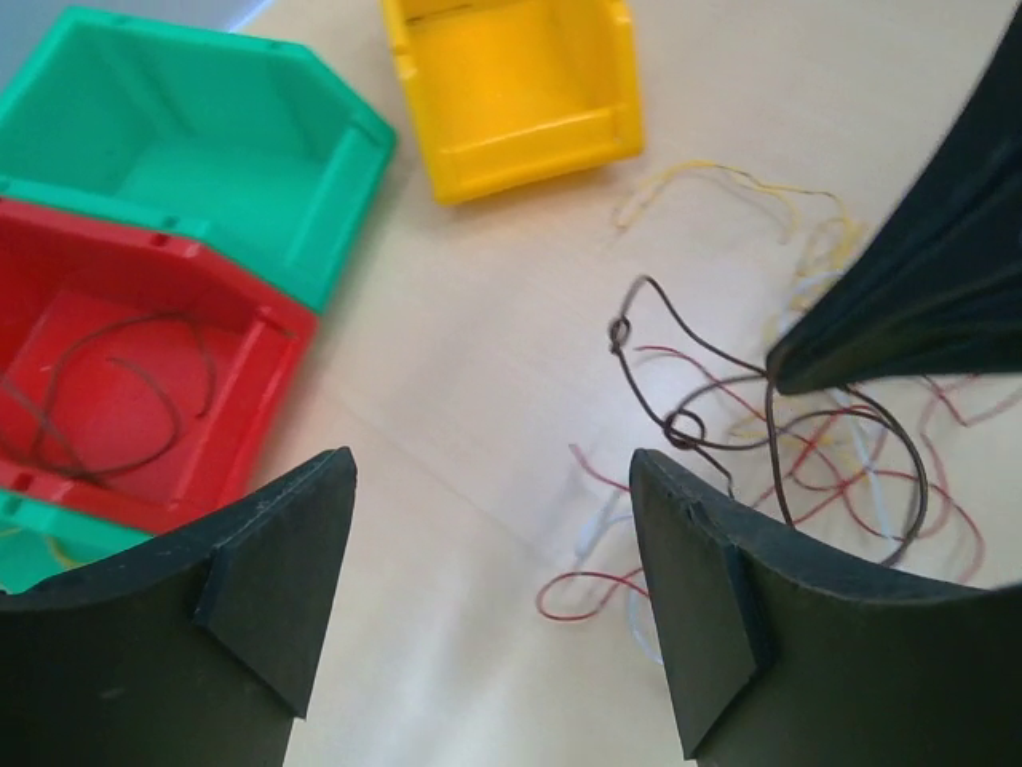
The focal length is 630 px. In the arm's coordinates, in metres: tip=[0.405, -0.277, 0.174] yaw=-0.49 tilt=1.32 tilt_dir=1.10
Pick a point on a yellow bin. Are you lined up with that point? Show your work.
Yellow bin: pixel (519, 87)
Where the gripper would land if lowered vertically: (527, 565)
Gap right in the image ≈ -0.002 m
Gap up in the image ≈ 0.290 m
Image right, in the arm's axes = (cos(yaw), sin(yaw)) = (cos(-0.49), sin(-0.49)) = (0.882, -0.471)
Image up, in the arm's axes = (-sin(yaw), cos(yaw)) = (0.471, 0.882)
Move = gap right × image right + gap up × image up = -0.002 × (0.882, -0.471) + 0.290 × (0.471, 0.882) = (0.135, 0.257) m
Target = tip + move = (0.405, -0.277) + (0.135, 0.257) = (0.540, -0.020) m
Distance to move = √(0.135² + 0.257²) = 0.290 m
Lined up (within 0.02 m)? 0.290 ≥ 0.02, so no
